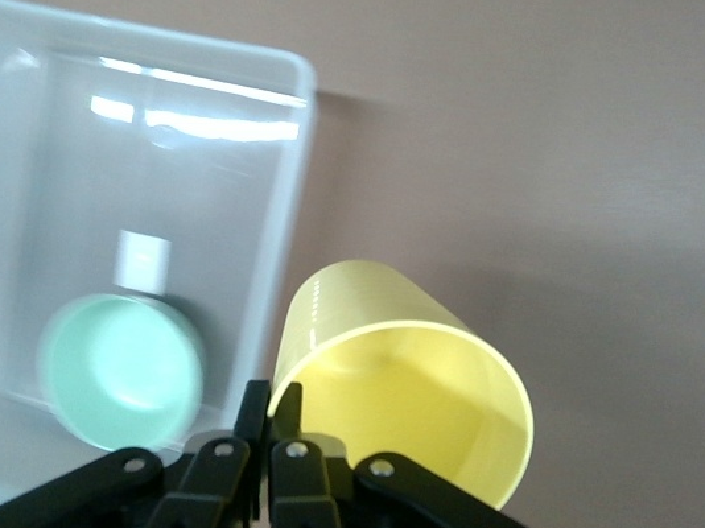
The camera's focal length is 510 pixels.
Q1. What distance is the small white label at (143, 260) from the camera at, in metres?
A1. 0.410m

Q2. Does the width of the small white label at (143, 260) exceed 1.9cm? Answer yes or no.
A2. yes

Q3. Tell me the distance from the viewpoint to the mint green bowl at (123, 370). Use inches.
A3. 16.5in

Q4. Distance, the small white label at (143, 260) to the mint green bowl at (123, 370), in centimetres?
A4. 9.3cm

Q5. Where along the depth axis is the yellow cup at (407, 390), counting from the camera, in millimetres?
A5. 211mm

